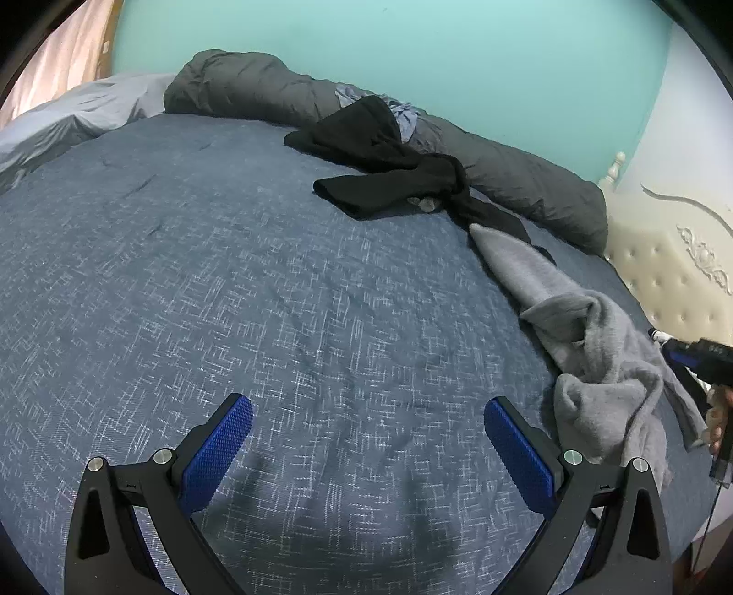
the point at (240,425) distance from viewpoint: 0.100 meters.
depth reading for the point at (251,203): 0.357 meters.
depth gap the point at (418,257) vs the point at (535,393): 0.107 meters.
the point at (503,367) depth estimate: 0.299 meters.
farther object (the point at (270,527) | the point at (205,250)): The point at (205,250).
